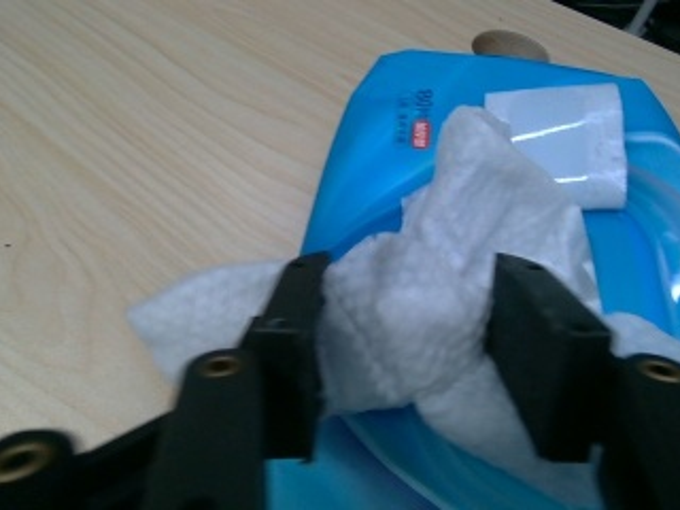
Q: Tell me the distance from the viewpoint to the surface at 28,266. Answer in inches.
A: Roughly 7.2 inches
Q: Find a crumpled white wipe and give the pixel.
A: 426,287
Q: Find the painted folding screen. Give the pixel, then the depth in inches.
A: No painted folding screen in view, so I can't say.
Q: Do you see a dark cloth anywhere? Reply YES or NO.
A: NO
